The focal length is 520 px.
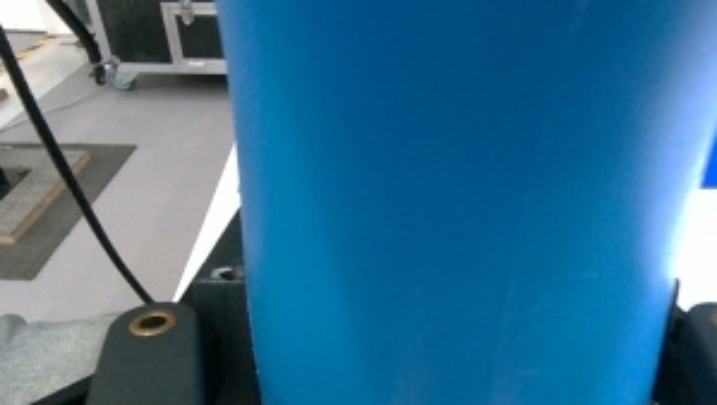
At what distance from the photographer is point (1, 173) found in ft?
4.751

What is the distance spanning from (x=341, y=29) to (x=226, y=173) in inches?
11.12

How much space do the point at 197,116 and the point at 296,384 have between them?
6.212 feet

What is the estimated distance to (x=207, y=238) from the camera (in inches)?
10.38

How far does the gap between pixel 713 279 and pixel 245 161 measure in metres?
0.254

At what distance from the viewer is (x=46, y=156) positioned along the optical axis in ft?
5.168

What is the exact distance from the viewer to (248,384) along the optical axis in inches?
3.20

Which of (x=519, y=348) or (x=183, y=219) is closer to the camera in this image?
(x=519, y=348)

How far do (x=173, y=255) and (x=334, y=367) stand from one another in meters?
1.269

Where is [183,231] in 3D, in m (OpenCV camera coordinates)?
(-0.444, 0.073, 1.324)

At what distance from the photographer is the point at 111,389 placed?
0.061 metres

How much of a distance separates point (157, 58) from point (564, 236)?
207.0cm

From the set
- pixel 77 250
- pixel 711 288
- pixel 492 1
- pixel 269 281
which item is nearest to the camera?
pixel 492 1

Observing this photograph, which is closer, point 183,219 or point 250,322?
point 250,322

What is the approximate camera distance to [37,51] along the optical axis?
94.12 inches

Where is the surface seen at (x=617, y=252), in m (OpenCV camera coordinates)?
(0.026, 0.005, 0.052)

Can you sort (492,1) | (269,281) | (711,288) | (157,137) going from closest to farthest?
1. (492,1)
2. (269,281)
3. (711,288)
4. (157,137)

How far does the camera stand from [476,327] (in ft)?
0.175

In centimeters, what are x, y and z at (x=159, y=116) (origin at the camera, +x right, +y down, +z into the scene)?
(-70.5, -30.6, 184.7)

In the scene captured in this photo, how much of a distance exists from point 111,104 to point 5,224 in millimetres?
745

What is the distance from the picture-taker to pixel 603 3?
3.9cm

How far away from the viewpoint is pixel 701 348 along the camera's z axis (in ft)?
0.225
